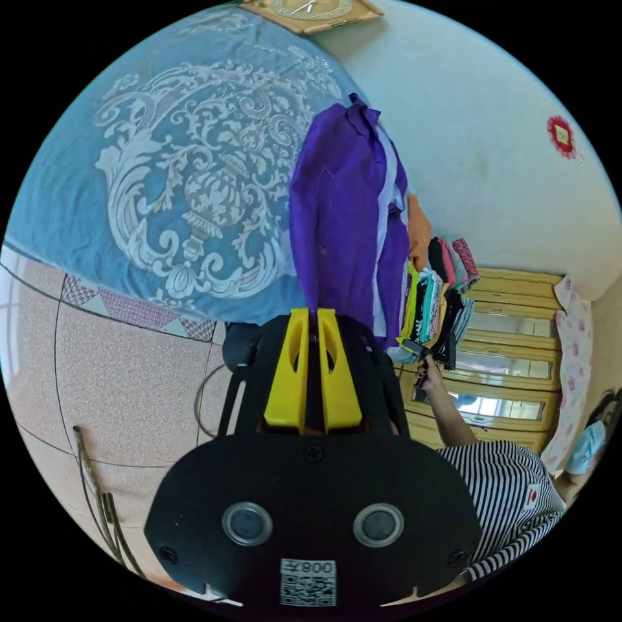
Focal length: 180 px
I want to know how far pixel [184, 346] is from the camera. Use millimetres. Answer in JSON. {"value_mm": 636}
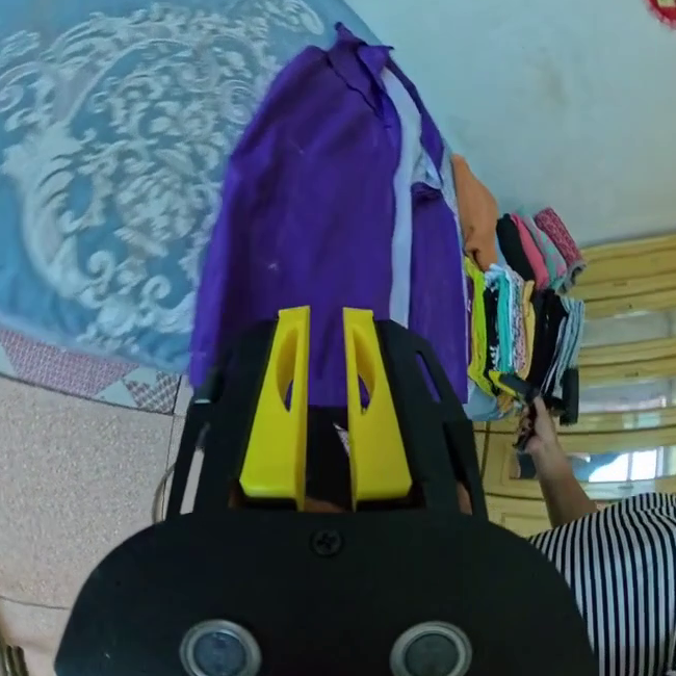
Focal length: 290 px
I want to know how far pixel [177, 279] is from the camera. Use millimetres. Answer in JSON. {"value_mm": 233}
